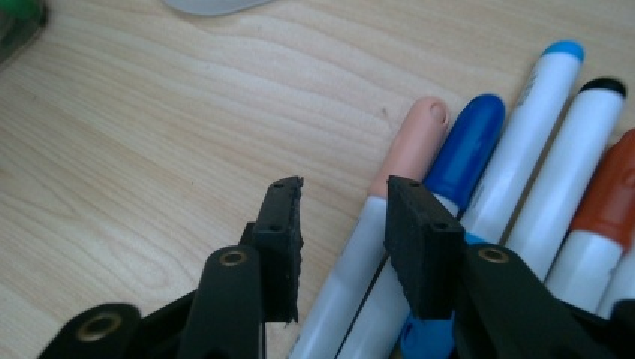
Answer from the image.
### Is the separation between the blue-capped marker located at <471, 142> and the camera under 6 cm? True or false?
False

### Is point <453, 106> nearer the camera than point <417, 343>, or is it the reverse?
Point <417, 343>

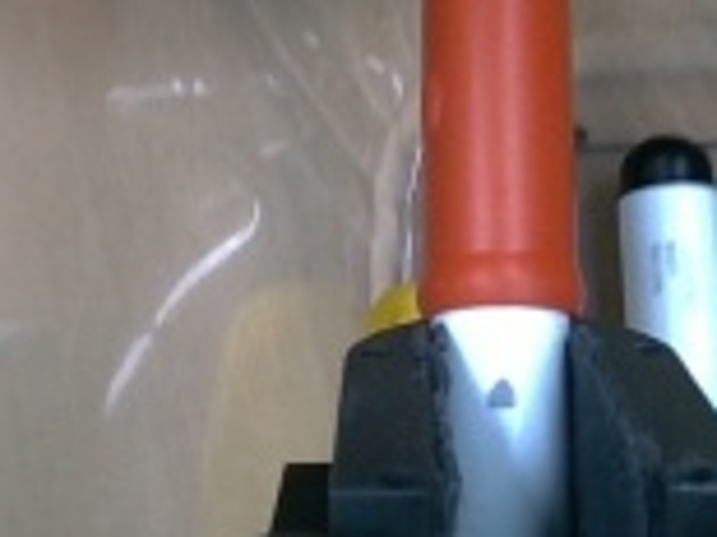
### Is the separation between point <710, 201> and the camera under 6.5 cm? True or false?
False

### Is point <682, 99> nearer the camera than point <548, 363>, or is it the reverse?
Point <548, 363>

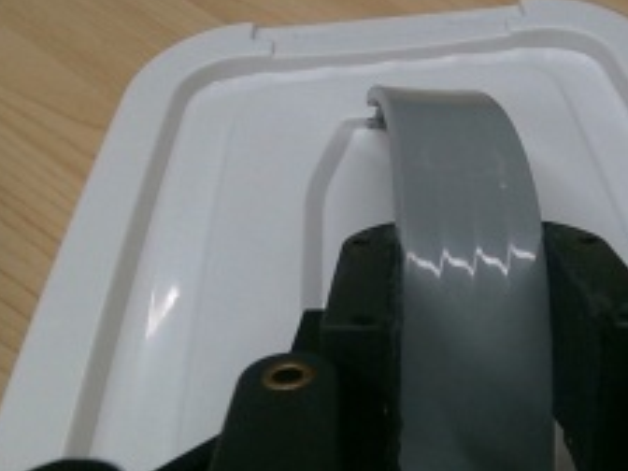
### Is the separation between the grey handle located at <469, 301> and the camera under 4 cm? True or false?
False

### Is point <267, 416> nearer the camera than the white lid located at <189, 242>, or is it the reverse?
Point <267, 416>

